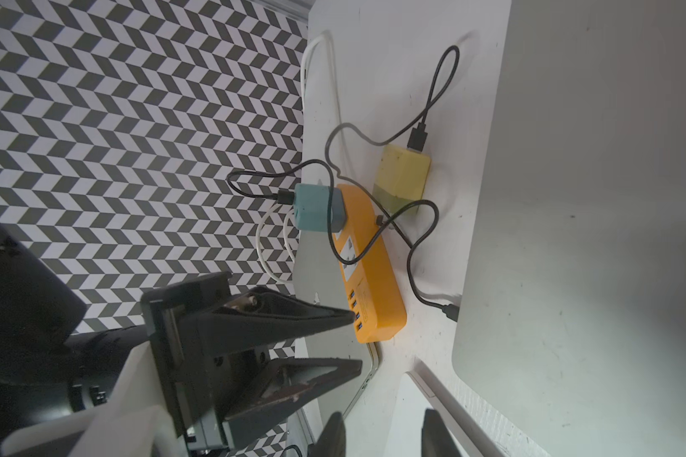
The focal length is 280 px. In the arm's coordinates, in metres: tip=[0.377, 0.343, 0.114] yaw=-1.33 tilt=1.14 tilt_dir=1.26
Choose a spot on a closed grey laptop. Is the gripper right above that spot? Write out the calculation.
Closed grey laptop: pixel (599, 196)
Where the gripper would land: (521, 374)
Error right in the picture ≈ 0.034 m
Error up in the picture ≈ 0.074 m
Picture right, in the arm's axes = (cos(yaw), sin(yaw)) = (cos(-1.33), sin(-1.33)) = (0.238, -0.971)
Picture up, in the arm's axes = (-sin(yaw), cos(yaw)) = (0.971, 0.238)
Move = error right × picture right + error up × picture up = 0.034 × (0.238, -0.971) + 0.074 × (0.971, 0.238) = (0.080, -0.015) m
Target = tip + move = (0.377, 0.343) + (0.080, -0.015) = (0.457, 0.328) m
Length of the move = √(0.080² + (-0.015)²) = 0.081 m
Lined up (within 0.02 m)? 0.081 ≥ 0.02, so no
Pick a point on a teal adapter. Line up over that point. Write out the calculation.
Teal adapter: pixel (315, 210)
Where the gripper would land: (521, 374)
Error right in the picture ≈ -0.171 m
Error up in the picture ≈ 0.099 m
Picture right, in the arm's axes = (cos(yaw), sin(yaw)) = (cos(-1.33), sin(-1.33)) = (0.238, -0.971)
Picture up, in the arm's axes = (-sin(yaw), cos(yaw)) = (0.971, 0.238)
Move = error right × picture right + error up × picture up = -0.171 × (0.238, -0.971) + 0.099 × (0.971, 0.238) = (0.055, 0.190) m
Target = tip + move = (0.377, 0.343) + (0.055, 0.190) = (0.432, 0.533) m
Length of the move = √(0.055² + 0.190²) = 0.198 m
Lined up already (within 0.02 m)? 0.198 ≥ 0.02, so no
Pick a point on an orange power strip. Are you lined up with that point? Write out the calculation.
Orange power strip: pixel (370, 279)
Where the gripper would land: (521, 374)
Error right in the picture ≈ -0.130 m
Error up in the picture ≈ 0.038 m
Picture right, in the arm's axes = (cos(yaw), sin(yaw)) = (cos(-1.33), sin(-1.33)) = (0.238, -0.971)
Picture up, in the arm's axes = (-sin(yaw), cos(yaw)) = (0.971, 0.238)
Move = error right × picture right + error up × picture up = -0.130 × (0.238, -0.971) + 0.038 × (0.971, 0.238) = (0.006, 0.135) m
Target = tip + move = (0.377, 0.343) + (0.006, 0.135) = (0.383, 0.478) m
Length of the move = √(0.006² + 0.135²) = 0.135 m
Lined up (within 0.02 m)? 0.135 ≥ 0.02, so no
